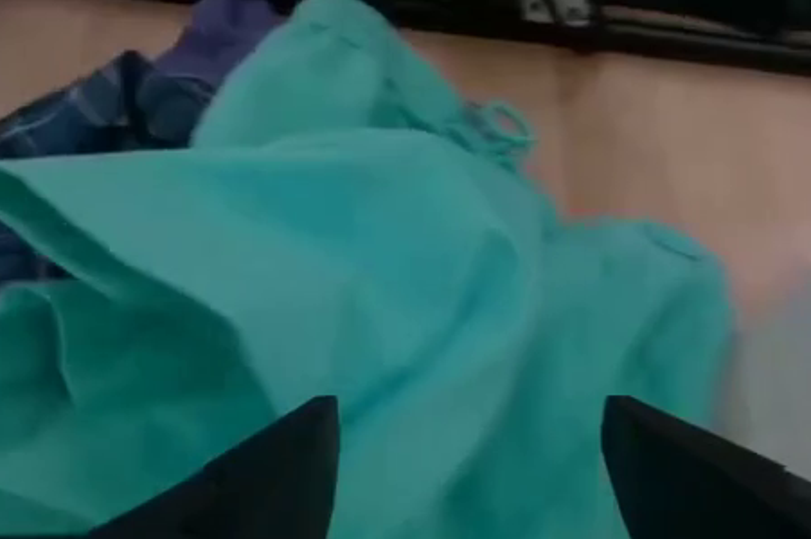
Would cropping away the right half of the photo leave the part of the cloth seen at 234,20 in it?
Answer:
yes
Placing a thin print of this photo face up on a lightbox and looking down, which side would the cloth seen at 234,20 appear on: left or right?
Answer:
left
